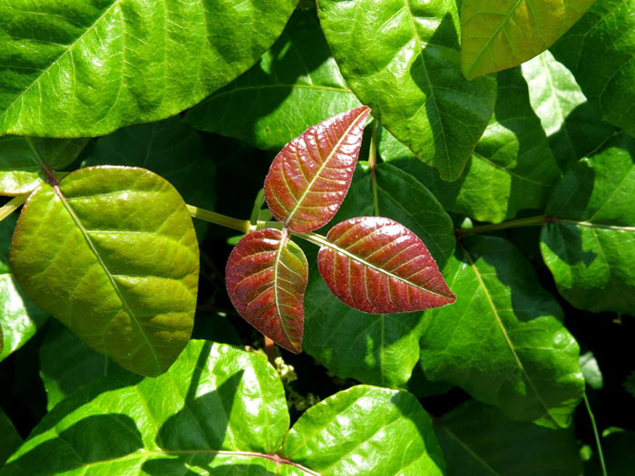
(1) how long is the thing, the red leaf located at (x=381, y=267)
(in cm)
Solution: around 4.5 cm
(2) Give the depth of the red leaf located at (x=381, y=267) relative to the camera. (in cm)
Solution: around 29.0 cm
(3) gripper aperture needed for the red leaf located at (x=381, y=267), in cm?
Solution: around 2.9 cm
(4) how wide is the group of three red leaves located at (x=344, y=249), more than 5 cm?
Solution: yes
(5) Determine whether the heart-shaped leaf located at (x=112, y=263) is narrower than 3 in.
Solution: yes
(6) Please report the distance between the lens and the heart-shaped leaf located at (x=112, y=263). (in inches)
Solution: around 11.5 in
